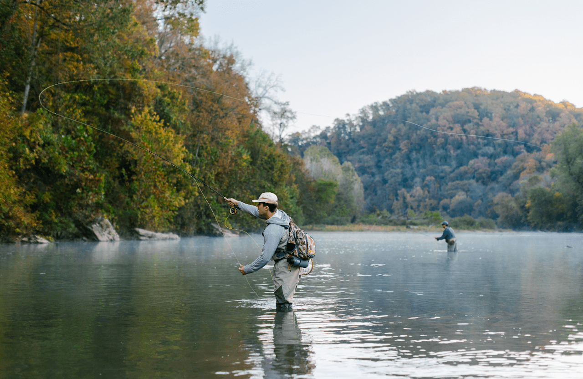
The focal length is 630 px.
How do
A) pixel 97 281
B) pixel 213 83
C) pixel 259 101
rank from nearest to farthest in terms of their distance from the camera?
pixel 97 281, pixel 213 83, pixel 259 101

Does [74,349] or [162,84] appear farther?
[162,84]

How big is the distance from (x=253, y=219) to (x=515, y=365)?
45284 millimetres

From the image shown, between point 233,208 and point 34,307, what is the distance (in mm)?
3328

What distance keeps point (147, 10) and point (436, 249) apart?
71.7 ft

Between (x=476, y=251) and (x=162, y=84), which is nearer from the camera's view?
(x=476, y=251)

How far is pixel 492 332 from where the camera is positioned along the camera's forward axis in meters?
7.74

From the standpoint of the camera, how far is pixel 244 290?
40.0 feet

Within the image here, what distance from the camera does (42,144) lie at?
29594mm

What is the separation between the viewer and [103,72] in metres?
31.3

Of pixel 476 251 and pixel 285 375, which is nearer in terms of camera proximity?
pixel 285 375

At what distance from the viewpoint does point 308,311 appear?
369 inches

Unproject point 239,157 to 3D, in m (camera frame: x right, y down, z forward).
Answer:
(-4.00, -2.45, 48.41)

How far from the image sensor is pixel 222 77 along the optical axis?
51.5m

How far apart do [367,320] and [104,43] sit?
77.9 feet

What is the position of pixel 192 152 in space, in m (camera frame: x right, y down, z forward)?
(-7.25, -2.73, 46.03)

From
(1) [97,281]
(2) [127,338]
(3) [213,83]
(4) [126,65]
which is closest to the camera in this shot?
(2) [127,338]

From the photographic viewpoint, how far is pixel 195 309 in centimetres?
958

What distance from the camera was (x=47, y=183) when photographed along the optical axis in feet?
108

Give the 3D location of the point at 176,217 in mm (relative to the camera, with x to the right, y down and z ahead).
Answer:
(-8357, 2044, 45656)

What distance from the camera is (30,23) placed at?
29.0 m

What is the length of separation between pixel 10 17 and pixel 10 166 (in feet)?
21.5

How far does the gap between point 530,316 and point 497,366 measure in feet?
11.5
